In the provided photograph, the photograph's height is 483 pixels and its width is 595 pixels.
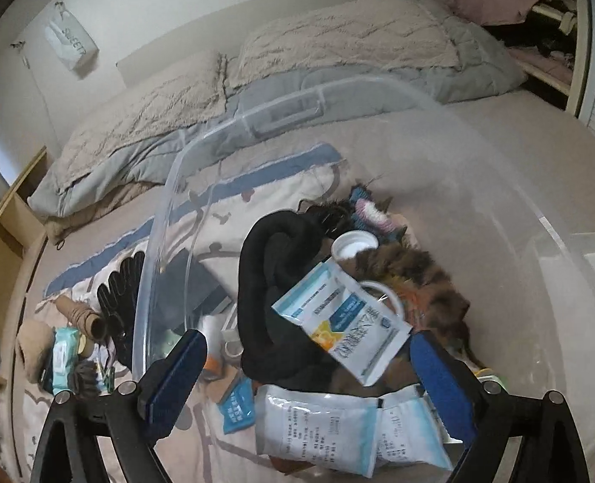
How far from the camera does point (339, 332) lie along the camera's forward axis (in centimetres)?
18.4

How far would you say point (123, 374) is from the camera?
1.080ft

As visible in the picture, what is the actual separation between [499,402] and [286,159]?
21.12 inches

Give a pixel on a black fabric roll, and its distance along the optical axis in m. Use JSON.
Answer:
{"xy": [265, 274], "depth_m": 0.268}

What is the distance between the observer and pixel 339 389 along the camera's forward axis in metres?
0.169

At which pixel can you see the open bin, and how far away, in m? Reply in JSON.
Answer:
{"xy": [167, 205], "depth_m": 0.213}

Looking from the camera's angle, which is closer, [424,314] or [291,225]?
[424,314]

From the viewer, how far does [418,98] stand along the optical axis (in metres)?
0.197

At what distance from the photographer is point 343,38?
57.1 centimetres

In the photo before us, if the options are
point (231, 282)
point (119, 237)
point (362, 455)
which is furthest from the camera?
point (119, 237)

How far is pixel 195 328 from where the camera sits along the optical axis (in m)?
0.323

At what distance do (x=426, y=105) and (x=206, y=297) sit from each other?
33.5 centimetres

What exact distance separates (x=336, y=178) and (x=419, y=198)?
0.145m

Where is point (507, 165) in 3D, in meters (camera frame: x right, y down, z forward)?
(0.414, -0.162, 0.383)

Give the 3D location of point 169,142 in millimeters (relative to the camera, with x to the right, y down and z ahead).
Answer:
(-349, -274, 618)

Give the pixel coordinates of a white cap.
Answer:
(354, 246)

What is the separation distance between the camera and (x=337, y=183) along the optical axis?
0.420m

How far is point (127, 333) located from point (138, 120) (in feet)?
1.936

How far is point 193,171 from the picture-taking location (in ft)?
0.877

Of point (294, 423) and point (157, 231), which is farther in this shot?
point (157, 231)
